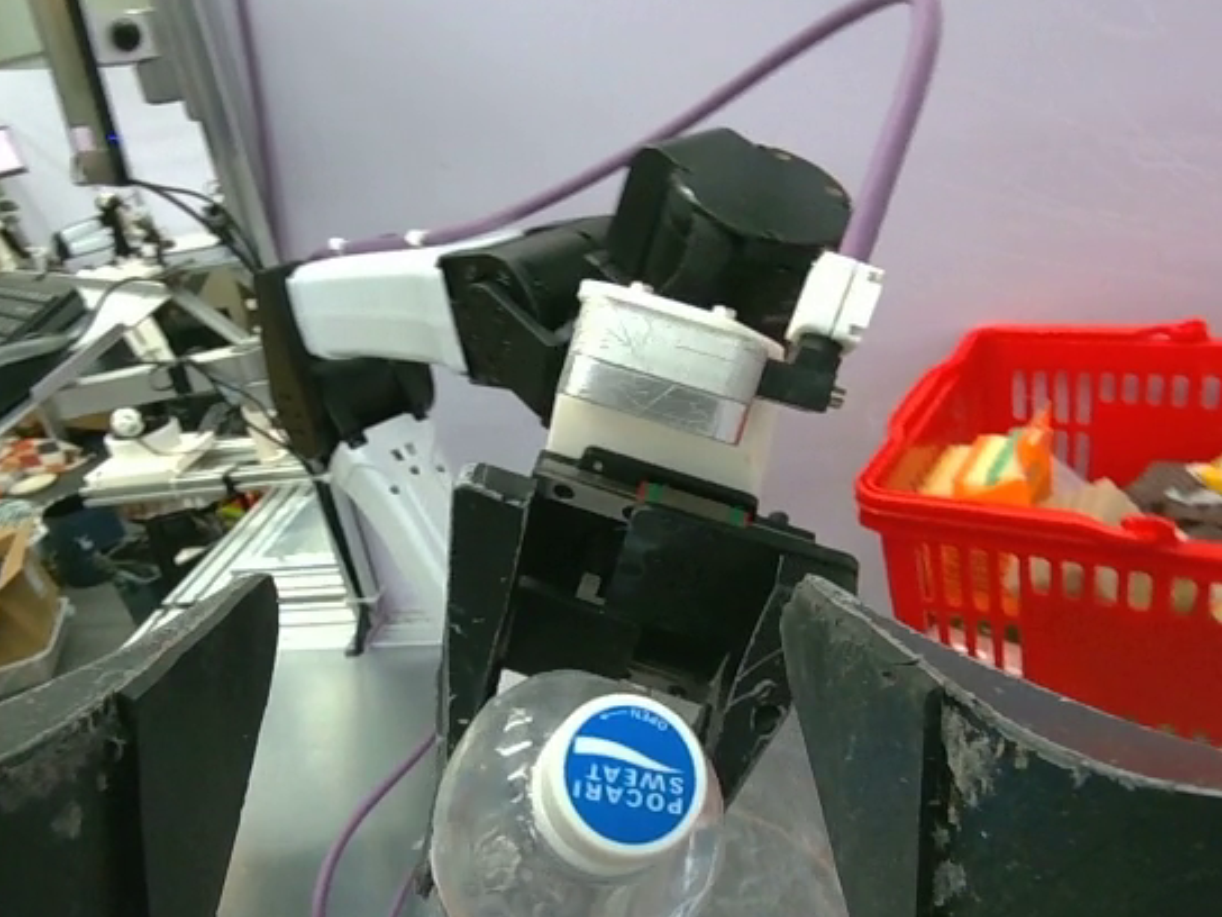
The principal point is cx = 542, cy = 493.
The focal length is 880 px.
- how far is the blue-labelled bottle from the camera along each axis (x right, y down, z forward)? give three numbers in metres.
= (0.006, 0.054, 0.155)
